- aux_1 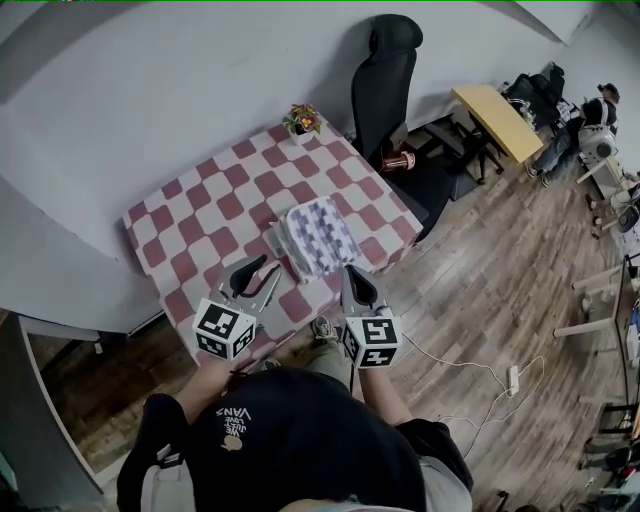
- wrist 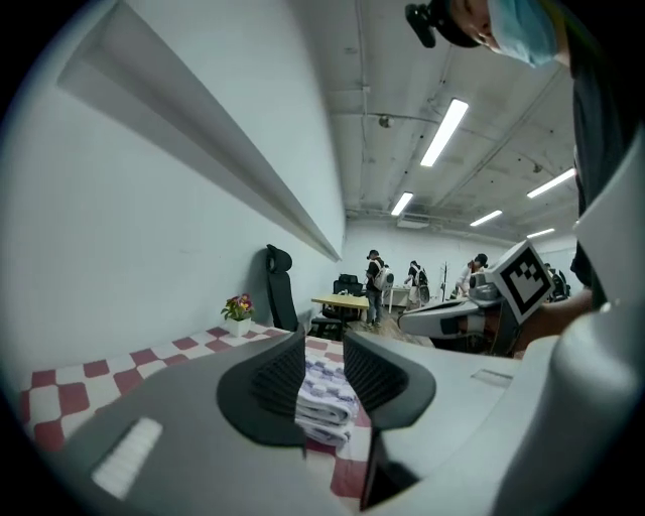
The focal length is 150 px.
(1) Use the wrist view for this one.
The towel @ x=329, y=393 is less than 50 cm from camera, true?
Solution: yes
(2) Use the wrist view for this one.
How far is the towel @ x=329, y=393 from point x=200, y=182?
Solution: 76.4 cm
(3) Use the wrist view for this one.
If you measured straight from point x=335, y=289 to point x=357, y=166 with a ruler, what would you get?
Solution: 239.7 cm
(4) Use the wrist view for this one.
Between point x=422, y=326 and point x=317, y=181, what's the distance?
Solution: 152.6 cm
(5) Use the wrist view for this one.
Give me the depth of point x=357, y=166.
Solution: 270.8 cm
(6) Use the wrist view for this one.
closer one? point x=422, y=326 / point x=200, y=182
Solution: point x=422, y=326
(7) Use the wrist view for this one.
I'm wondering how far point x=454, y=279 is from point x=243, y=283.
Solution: 569.6 cm
